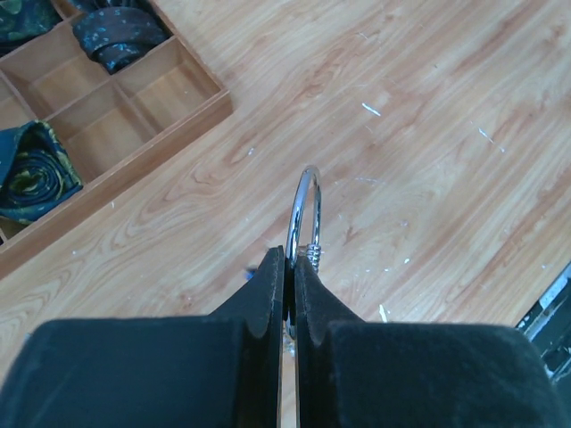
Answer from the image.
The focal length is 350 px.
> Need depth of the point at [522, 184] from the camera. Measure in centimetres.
42.1
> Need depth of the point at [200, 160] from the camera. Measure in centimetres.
40.1
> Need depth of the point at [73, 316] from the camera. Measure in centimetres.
36.2
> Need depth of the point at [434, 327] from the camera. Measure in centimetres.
3.4
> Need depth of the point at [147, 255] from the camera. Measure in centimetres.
37.8
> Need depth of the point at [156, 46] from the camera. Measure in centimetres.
37.0
